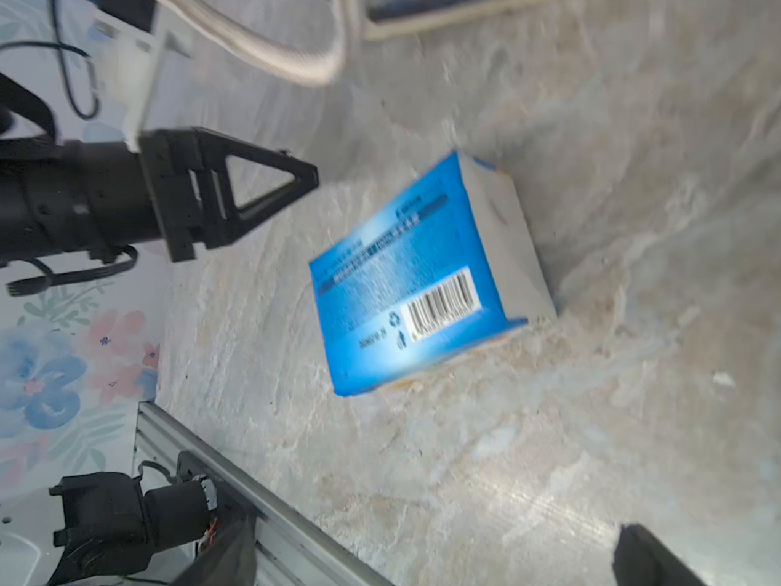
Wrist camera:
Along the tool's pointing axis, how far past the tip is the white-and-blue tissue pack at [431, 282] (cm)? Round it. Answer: 15 centimeters
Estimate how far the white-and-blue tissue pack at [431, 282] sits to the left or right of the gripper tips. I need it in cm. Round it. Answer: 1 centimeter left
